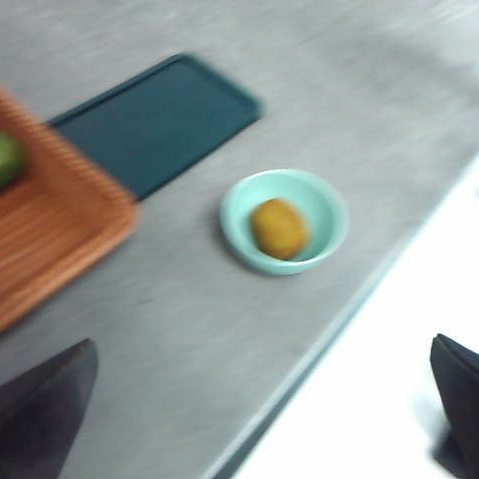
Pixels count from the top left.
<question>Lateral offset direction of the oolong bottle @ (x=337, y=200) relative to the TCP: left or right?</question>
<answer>no oolong bottle in this image</answer>
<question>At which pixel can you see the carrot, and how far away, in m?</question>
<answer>no carrot in this image</answer>
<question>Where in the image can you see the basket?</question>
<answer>(x=30, y=240)</answer>
